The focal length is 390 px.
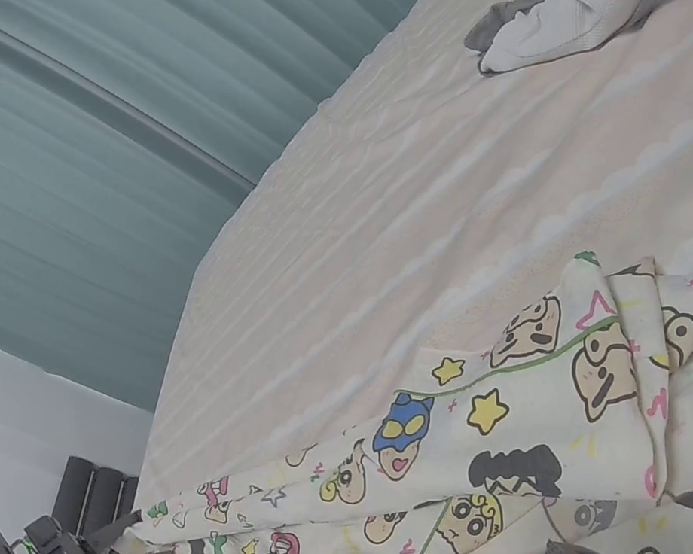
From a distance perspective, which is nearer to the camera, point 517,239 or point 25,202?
point 517,239

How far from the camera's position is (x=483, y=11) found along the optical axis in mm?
582

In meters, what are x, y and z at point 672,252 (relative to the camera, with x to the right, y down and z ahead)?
(0.173, -0.021, 0.174)

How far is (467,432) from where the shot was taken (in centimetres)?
17.8

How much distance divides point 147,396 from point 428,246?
241.3 centimetres

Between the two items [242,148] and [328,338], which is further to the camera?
[242,148]

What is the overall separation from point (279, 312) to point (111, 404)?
87.71 inches

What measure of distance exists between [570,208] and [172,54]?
1.495 meters

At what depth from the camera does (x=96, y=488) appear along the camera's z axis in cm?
171.0

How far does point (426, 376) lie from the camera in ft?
0.820

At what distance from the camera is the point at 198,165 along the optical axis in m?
1.514

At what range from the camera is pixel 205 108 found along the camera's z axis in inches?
55.13

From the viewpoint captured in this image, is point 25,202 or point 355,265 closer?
point 355,265

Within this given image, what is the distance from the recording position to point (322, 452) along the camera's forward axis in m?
0.295

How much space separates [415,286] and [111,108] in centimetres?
154.0

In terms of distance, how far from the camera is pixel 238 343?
63.6 cm

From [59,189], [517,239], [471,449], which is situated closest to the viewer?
[471,449]

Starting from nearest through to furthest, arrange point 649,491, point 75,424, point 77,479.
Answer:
point 649,491 < point 77,479 < point 75,424

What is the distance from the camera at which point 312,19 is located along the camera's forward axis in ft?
4.175

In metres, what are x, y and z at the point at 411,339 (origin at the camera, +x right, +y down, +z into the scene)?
(0.051, 0.048, 0.299)

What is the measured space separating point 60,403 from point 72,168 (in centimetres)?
138.4

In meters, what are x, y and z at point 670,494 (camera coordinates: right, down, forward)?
(0.137, 0.083, 0.115)

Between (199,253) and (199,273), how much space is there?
37.9cm
